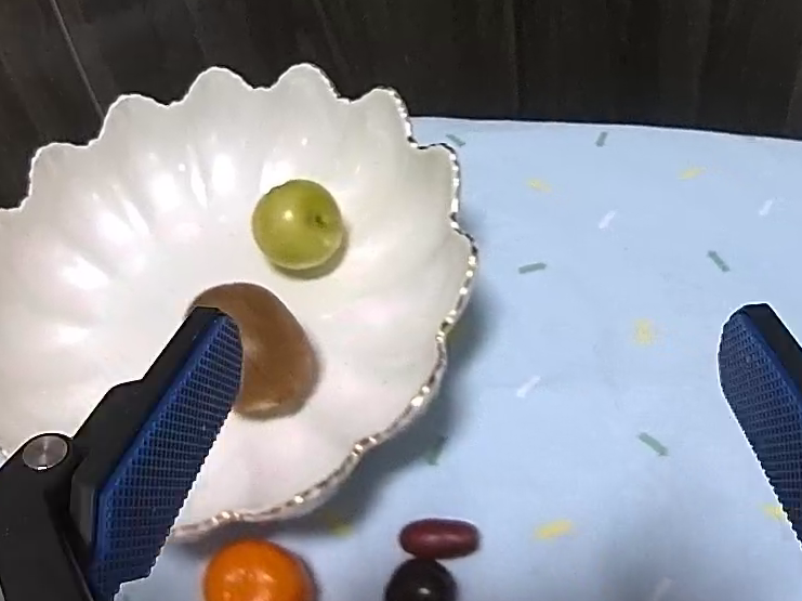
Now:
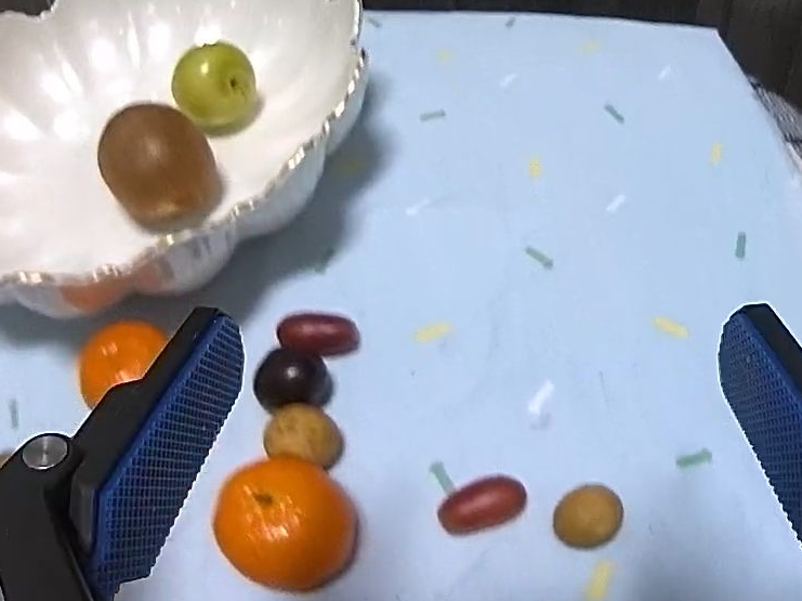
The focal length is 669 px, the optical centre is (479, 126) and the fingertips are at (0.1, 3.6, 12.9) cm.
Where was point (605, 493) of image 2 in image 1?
out of view
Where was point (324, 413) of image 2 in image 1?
out of view
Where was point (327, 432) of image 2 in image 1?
out of view
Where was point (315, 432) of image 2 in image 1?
out of view
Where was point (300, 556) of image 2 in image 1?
out of view
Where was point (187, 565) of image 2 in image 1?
out of view
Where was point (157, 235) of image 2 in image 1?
[257, 431]
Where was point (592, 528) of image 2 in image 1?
out of view
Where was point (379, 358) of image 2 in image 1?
[500, 558]
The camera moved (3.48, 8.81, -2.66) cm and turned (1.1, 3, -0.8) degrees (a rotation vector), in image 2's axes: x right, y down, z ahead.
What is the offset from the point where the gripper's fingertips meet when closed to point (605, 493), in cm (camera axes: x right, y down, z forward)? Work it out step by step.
In image 1: out of view, so can't triangulate
Depth ≈ 19.0 cm
Right of the camera ≈ 4.1 cm
Down from the camera ≈ 11.8 cm
From the fingertips = (right, down, depth) − fingertips = (4.1, 11.8, 19.0) − (0.1, 3.6, 12.9) = (4.0, 8.2, 6.1) cm
Between the fingers? no
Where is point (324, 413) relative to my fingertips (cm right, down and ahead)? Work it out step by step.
In image 1: out of view, so can't triangulate
Depth ≈ 22.1 cm
Right of the camera ≈ -5.6 cm
Down from the camera ≈ 10.3 cm
From the fingertips = (right, down, depth) − fingertips = (-5.6, 10.3, 22.1) − (0.1, 3.6, 12.9) = (-5.7, 6.7, 9.2) cm
Between the fingers? no
